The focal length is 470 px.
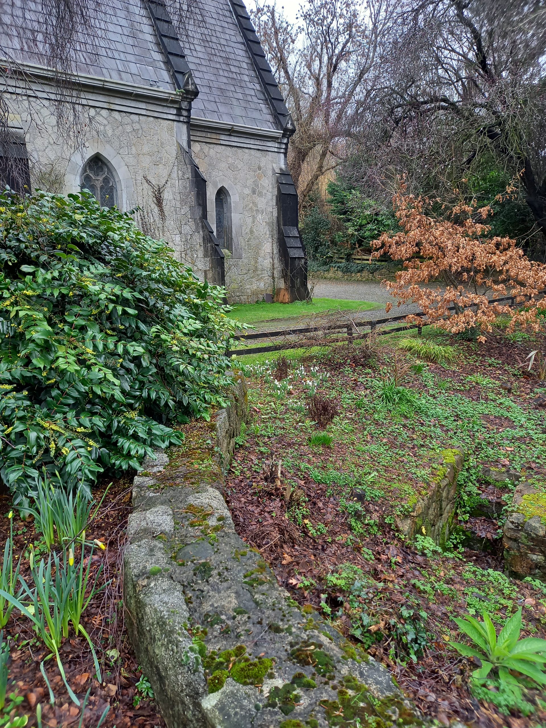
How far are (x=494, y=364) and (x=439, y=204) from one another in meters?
8.32

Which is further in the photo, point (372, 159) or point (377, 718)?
point (372, 159)

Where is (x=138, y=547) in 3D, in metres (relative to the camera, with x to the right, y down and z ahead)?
(-0.66, 0.91, 2.32)

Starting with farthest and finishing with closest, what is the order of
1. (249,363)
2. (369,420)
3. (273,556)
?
(249,363) → (369,420) → (273,556)

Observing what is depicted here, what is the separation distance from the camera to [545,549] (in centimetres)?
391

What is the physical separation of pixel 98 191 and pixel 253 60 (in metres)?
7.86

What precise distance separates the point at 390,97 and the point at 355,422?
30.3 feet

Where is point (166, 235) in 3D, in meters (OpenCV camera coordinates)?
(-2.81, -3.38, 12.34)

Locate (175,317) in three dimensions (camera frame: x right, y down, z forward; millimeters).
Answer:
(-780, -370, 3752)

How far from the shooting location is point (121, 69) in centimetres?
1116

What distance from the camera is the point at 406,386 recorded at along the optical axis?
672cm

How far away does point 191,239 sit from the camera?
12.5m

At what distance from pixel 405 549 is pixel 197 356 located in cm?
225

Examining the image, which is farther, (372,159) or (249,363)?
(372,159)

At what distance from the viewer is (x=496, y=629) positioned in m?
2.87

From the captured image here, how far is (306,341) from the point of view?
290 inches

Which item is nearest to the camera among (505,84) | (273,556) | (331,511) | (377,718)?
(377,718)

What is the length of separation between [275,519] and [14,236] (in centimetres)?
277

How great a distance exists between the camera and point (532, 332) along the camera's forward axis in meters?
9.39

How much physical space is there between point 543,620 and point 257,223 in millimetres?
13793

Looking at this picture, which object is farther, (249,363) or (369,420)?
(249,363)

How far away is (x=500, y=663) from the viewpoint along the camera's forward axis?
2.00 m

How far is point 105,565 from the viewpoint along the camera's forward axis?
2475 millimetres
